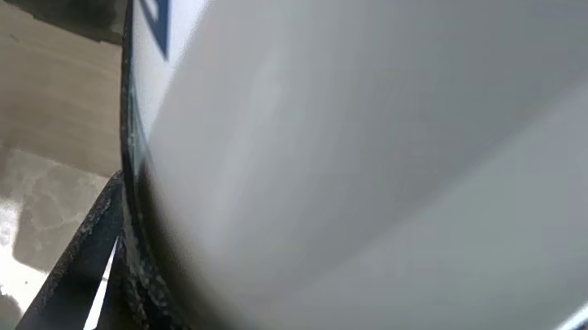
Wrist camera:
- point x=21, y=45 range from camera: 0.425 m
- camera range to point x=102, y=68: 0.439 m
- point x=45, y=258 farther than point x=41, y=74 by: 0.101 m
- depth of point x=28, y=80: 0.473 m
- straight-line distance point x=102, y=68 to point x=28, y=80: 0.095 m
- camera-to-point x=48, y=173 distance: 0.605 m
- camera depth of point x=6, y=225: 0.558 m
